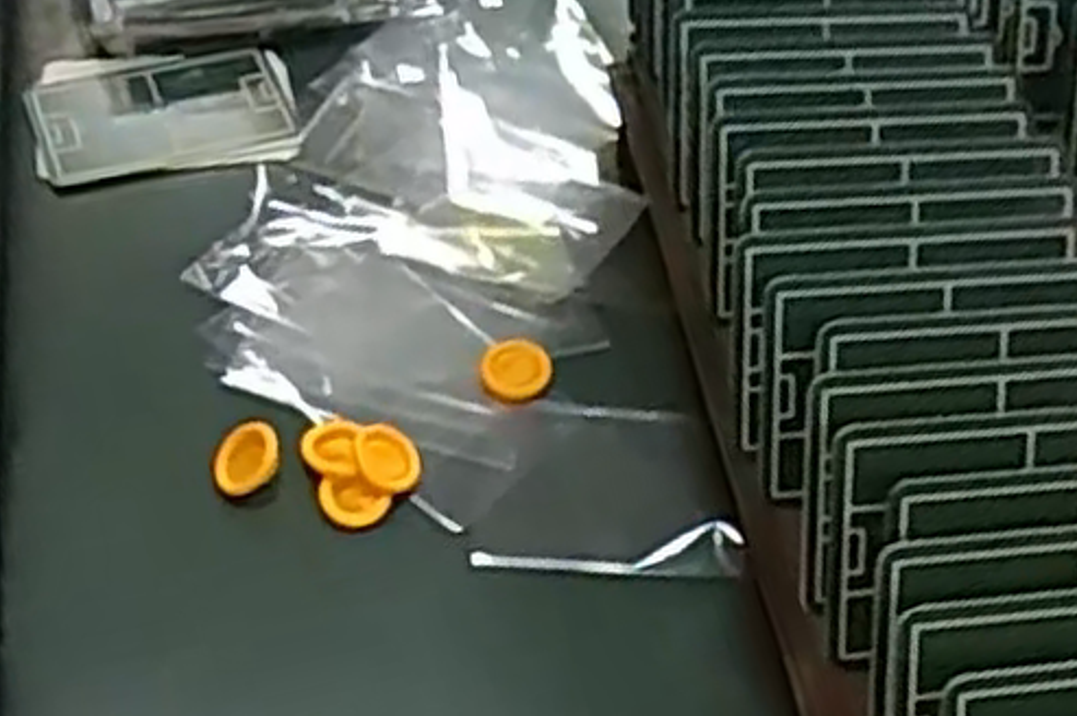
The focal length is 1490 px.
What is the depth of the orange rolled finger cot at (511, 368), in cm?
44.6
